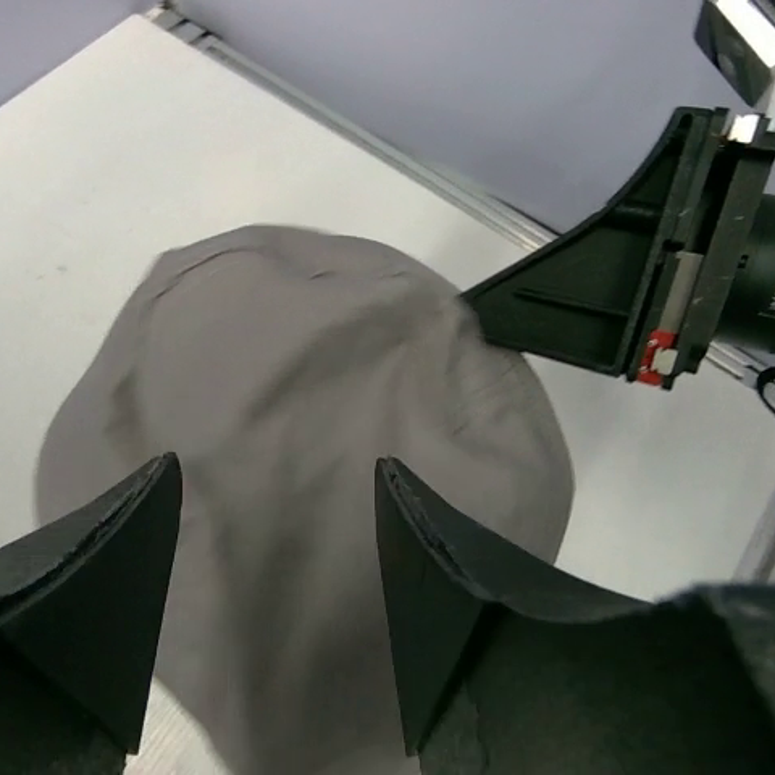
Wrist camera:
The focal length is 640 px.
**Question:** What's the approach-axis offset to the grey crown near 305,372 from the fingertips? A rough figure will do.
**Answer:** The grey crown near 305,372: 5 cm.

